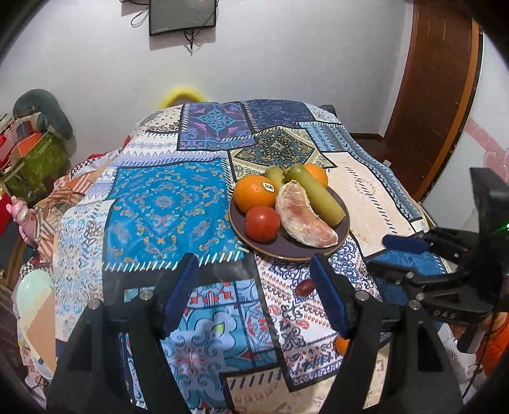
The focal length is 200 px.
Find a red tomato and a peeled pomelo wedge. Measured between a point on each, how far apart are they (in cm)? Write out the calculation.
Red tomato: at (262, 219), depth ≈ 24.7 cm
Peeled pomelo wedge: at (301, 223), depth ≈ 25.7 cm
Gap across the image ≈ 5.3 cm
Depth gap = 25.7 - 24.7 = 1.0 cm
Straight-line distance = √(gap across the image² + depth gap²) = √(5.3² + 1.0²) = 5.4 cm
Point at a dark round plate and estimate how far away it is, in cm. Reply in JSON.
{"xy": [285, 247], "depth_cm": 26.2}
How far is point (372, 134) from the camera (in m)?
1.88
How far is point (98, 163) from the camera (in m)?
0.57
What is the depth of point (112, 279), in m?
0.21
